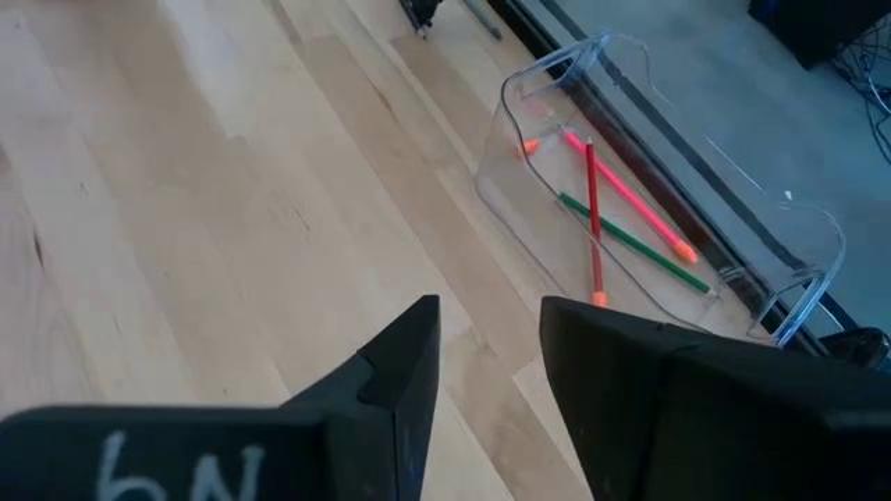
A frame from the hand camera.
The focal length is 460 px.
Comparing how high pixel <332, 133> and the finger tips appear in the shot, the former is higher.
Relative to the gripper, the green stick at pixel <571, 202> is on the right.
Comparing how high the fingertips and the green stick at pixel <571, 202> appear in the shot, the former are lower.
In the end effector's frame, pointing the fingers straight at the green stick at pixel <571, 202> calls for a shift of 0.105 meters to the right and 0.055 meters down.
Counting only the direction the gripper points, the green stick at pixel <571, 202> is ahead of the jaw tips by 0.320 meters.
